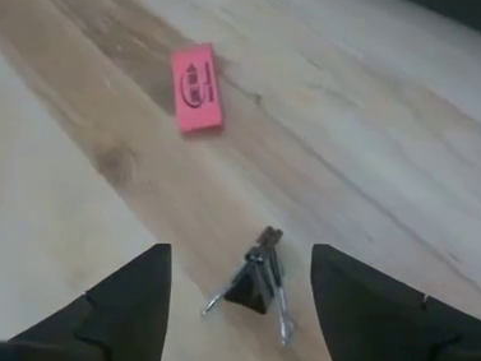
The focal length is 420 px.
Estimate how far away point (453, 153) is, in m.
0.168
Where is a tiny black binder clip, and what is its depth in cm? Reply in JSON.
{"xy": [255, 282], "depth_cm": 14.0}
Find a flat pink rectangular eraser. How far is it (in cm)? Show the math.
Location: (198, 87)
Edge pixels: (174, 91), (217, 85)
Apparent size = sqrt((217 - 174)^2 + (91 - 85)^2) = 43 px
Physical size ≈ 2.1 cm
Depth = focal length * physical size / apparent size = 420 * 2.1 / 43 = 20.5 cm
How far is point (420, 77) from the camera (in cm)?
18.3
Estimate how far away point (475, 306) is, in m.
0.148
